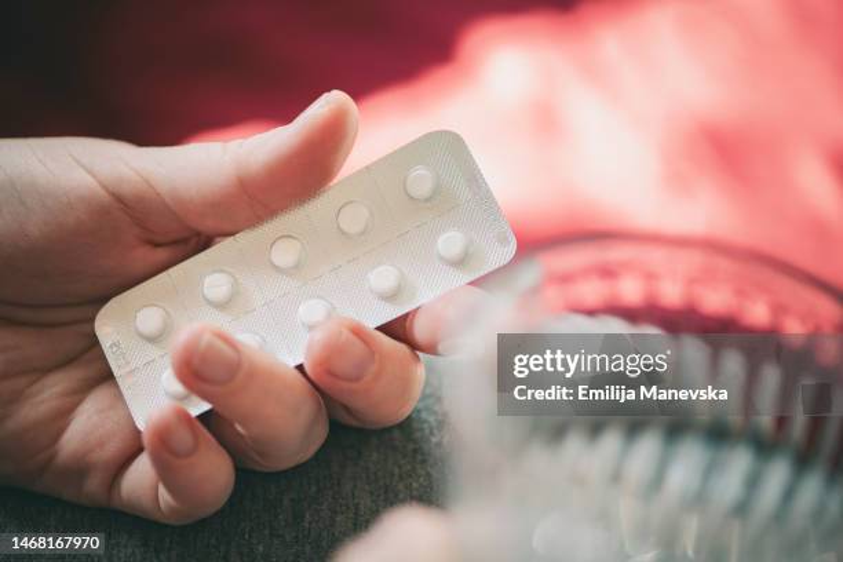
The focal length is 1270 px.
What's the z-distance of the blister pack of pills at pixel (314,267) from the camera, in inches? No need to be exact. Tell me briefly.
Its depth is about 11in.

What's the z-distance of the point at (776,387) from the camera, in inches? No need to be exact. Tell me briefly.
Its depth is about 12in.

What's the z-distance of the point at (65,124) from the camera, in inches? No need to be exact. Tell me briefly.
Its depth is about 15in.

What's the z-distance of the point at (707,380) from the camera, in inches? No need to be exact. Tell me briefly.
Its depth is about 12in.

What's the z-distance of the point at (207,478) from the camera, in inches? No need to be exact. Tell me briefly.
Its depth is about 11in.

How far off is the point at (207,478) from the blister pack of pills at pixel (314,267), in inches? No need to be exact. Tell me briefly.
It comes to 2in.

